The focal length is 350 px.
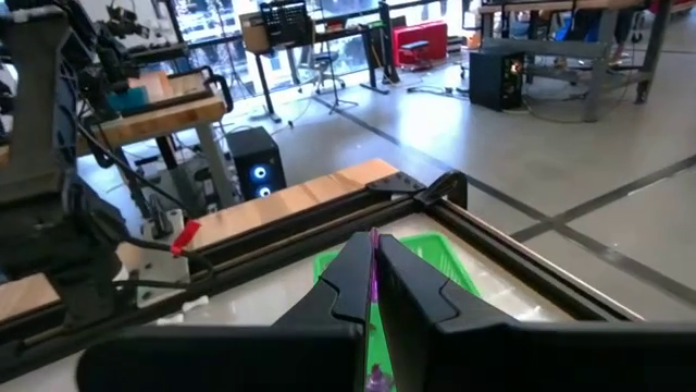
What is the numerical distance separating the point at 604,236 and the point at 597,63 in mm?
1618

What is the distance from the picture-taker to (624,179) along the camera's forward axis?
6.284 feet

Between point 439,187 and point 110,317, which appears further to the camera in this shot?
point 439,187

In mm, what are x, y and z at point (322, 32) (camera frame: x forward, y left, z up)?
(3752, 249, 1709)

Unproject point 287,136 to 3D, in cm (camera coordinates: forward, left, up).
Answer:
(336.4, 55.2, 53.6)

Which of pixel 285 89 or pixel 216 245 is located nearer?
pixel 216 245

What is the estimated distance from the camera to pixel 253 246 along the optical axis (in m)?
0.415

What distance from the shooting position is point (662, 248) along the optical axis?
1.433 meters

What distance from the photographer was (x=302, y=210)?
1.504 ft

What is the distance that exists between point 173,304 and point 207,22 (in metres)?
3.760

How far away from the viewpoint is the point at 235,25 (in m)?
3.531

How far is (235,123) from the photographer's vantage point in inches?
149.12

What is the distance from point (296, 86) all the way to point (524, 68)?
8.503 feet

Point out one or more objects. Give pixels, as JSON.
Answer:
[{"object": "thin purple trinket", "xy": [373, 276]}]

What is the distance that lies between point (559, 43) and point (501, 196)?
1580 millimetres

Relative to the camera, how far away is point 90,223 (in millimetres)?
295

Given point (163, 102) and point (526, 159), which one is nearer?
point (163, 102)

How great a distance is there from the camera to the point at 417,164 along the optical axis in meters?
2.449
